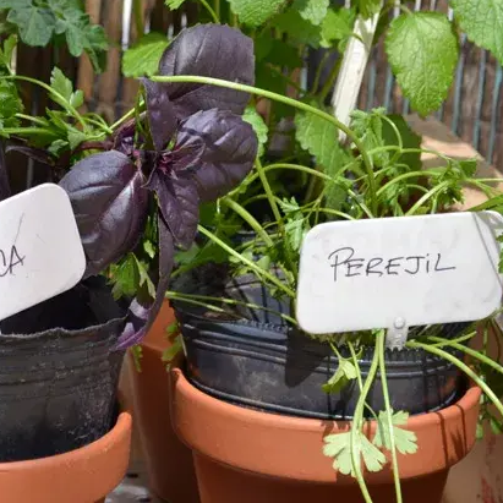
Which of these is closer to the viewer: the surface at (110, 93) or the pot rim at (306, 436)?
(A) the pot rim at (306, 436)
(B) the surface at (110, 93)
A
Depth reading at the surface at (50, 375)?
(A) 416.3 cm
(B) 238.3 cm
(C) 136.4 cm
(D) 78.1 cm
D
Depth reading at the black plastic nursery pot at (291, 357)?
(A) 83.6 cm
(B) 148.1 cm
A
